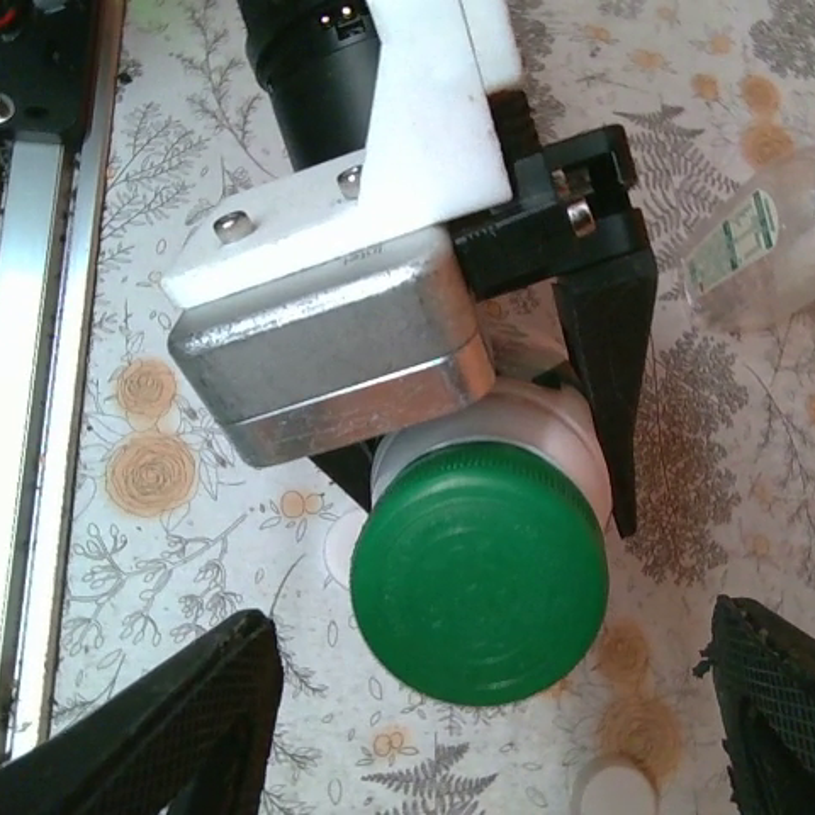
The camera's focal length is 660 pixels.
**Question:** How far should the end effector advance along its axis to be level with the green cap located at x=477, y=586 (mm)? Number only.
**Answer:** 7

